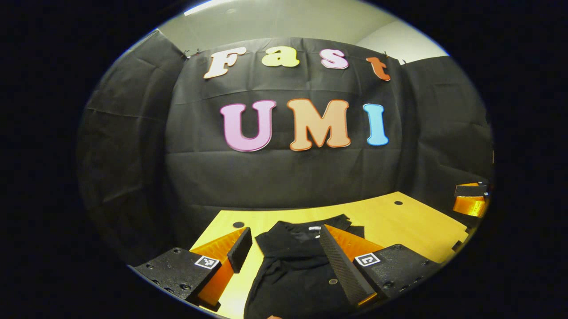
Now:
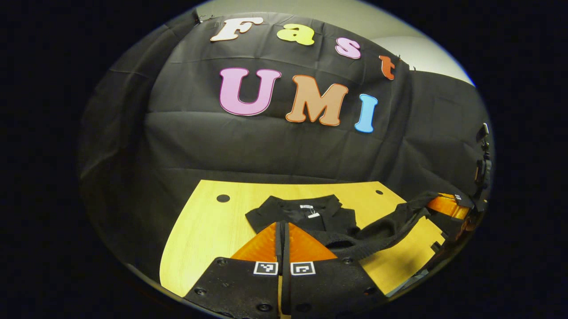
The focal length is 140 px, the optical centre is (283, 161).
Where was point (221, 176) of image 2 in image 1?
[238, 209]
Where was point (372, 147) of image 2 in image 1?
[392, 159]
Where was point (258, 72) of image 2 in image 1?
[254, 105]
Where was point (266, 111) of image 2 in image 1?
[270, 143]
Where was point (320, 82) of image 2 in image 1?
[316, 102]
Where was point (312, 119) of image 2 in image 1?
[319, 144]
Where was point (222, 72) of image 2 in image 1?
[222, 111]
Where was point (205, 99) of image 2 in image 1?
[213, 139]
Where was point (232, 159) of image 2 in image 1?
[248, 192]
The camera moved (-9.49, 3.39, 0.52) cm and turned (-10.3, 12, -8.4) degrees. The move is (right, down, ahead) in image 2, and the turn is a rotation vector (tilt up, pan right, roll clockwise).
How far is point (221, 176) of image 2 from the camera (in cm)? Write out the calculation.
In image 1: (238, 209)
Lens distortion: too large to triangulate
Depth by eye ≈ 68.3 cm
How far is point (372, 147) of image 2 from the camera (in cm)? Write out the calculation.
In image 1: (392, 159)
Lens distortion: too large to triangulate
Depth by eye ≈ 78.7 cm
